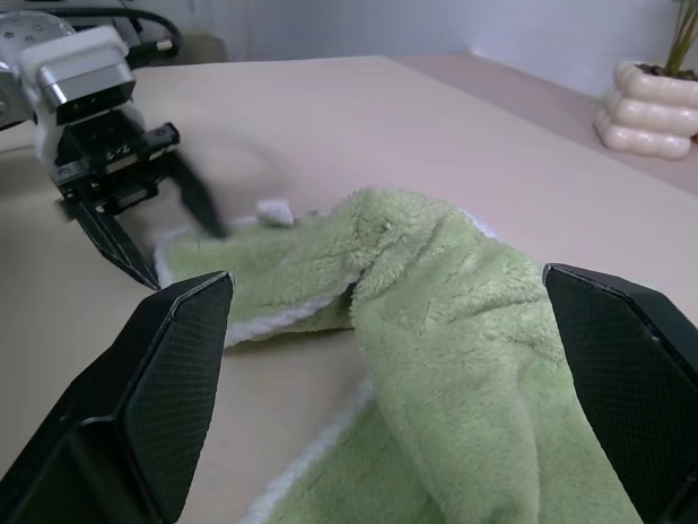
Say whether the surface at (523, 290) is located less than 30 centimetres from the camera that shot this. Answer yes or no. yes
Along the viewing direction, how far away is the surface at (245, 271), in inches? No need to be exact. 10 inches
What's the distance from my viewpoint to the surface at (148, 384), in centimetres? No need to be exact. 6 centimetres
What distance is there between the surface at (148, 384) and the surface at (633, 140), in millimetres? 555 millimetres
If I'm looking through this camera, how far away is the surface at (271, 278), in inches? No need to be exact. 7 inches
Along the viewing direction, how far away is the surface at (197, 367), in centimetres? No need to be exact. 8 centimetres
